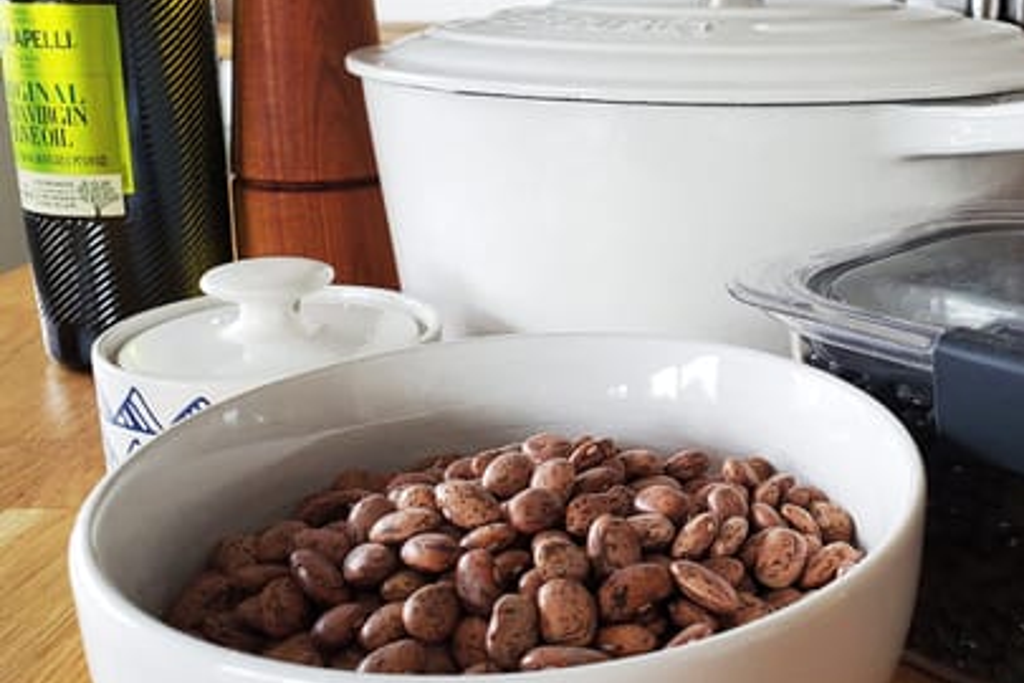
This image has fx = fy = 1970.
What depth would a depth sensor at the camera report for the white sugar bowl seen at (238,342), in cm?
=> 65.2
How far off is the surface at (1015,562) from whoever took this picture, in cm?
=> 53.6
Say which is nearer to the lens: the surface at (994,600) or the dutch oven lid seen at (726,41).
=> surface at (994,600)
Please determine how far apart the dutch oven lid seen at (726,41) and the white sugar bowl seen at (238,342) are. Report lengths in cm.
=> 19.0
Tell me how far into the scene the white enameled dutch oven seen at (711,140) sits, measured from the camera. Report lengths in cm.
=> 63.5
From the camera, how far is the surface at (221,183), in cm?
=> 79.7
What's the depth to the surface at (580,416), in cm?
=> 58.6
